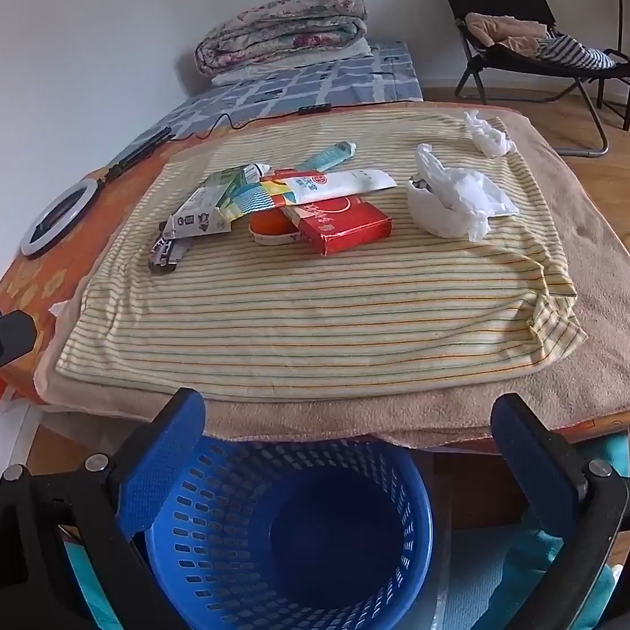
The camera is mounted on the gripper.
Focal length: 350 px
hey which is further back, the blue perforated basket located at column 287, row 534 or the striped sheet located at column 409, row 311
the blue perforated basket

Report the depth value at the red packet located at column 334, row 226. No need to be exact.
29 centimeters

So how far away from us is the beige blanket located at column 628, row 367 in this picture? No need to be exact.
20 centimeters

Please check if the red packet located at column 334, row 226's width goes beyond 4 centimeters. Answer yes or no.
yes

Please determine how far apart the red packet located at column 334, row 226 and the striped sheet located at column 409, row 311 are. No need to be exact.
10 centimeters

